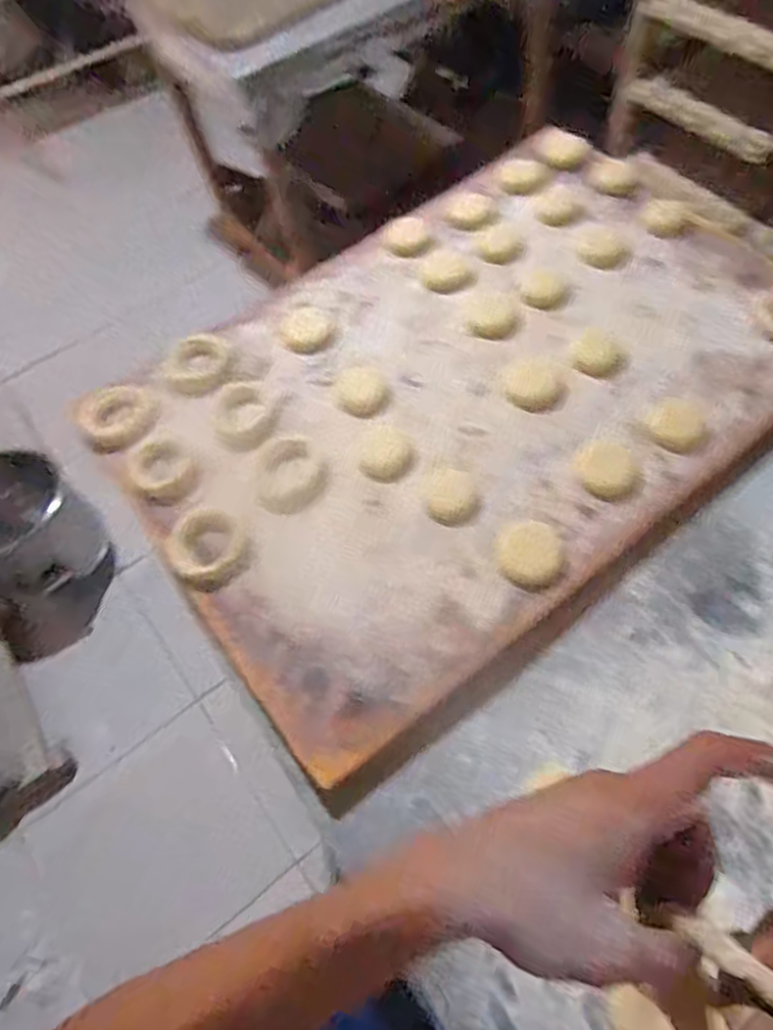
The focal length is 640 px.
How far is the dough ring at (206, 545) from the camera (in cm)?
51.0
